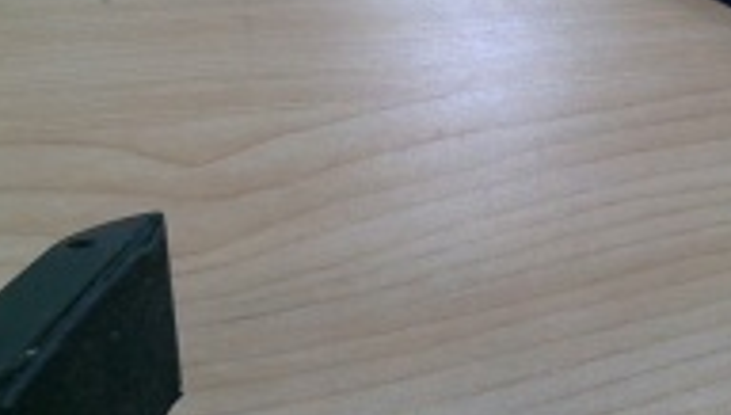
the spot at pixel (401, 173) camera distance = 17.3 cm
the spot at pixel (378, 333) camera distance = 14.5 cm
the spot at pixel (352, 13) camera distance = 21.4 cm
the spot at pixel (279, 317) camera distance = 14.7 cm
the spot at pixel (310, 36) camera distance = 20.7 cm
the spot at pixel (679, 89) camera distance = 19.3 cm
